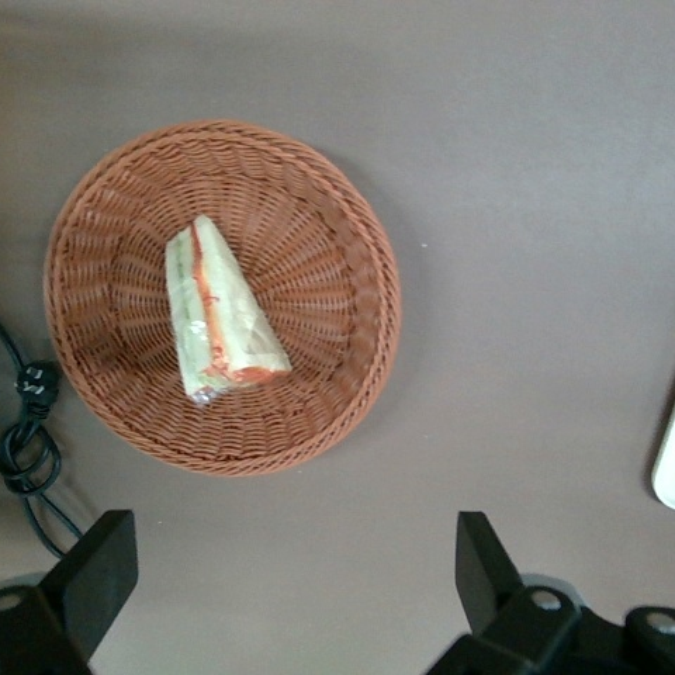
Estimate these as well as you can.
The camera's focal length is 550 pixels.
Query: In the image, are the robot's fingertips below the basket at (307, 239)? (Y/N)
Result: Y.
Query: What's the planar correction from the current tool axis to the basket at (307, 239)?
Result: Left by 0.6 inches, then up by 3.5 inches.
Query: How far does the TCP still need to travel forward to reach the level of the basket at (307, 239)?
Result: 12.4 inches.
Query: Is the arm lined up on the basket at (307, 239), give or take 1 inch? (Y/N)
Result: N.
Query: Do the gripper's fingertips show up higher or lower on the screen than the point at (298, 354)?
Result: Lower.
